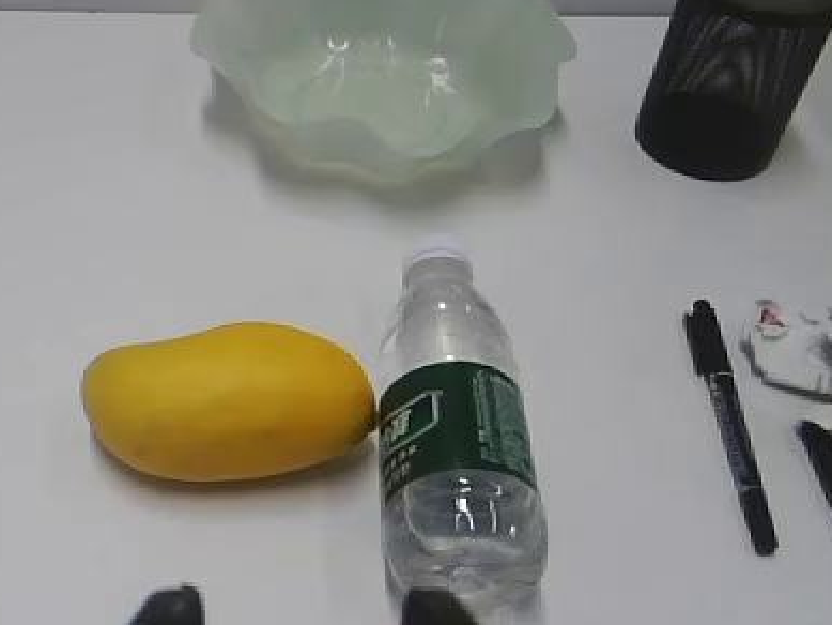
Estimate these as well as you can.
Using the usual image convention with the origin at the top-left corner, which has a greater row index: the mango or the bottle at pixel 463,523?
the bottle
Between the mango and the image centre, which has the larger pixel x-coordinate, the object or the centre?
the centre
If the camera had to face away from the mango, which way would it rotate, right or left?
right
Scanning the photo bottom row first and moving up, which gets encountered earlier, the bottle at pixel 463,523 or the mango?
the bottle
